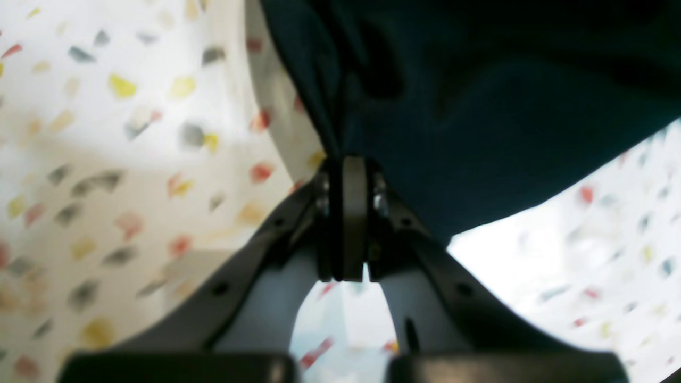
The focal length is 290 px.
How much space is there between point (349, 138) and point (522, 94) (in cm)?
9.2

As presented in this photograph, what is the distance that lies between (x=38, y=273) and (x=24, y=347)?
38 mm

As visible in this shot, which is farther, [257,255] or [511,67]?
[511,67]

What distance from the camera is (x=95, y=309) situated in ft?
0.455

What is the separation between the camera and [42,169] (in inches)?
5.17

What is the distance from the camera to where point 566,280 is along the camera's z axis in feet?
0.550

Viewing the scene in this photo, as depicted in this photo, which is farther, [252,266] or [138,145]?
[138,145]

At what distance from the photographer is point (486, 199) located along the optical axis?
5.85 inches

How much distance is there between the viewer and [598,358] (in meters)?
0.038

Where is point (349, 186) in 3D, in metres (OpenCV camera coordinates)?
(0.001, -0.003, 0.099)

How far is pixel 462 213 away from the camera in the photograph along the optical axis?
5.78 inches

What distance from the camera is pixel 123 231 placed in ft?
0.452

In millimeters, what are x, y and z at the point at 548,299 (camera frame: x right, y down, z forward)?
(118, 61, 167)

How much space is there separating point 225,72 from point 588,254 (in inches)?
8.79

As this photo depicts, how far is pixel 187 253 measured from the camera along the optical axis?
0.465 feet

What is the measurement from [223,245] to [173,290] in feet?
0.108

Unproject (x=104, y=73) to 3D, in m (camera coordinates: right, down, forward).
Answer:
(-0.111, -0.056, 0.132)

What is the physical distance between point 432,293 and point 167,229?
0.429 feet

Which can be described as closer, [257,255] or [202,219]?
[257,255]

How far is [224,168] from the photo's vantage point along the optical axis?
14.1 centimetres

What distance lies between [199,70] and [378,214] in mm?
113
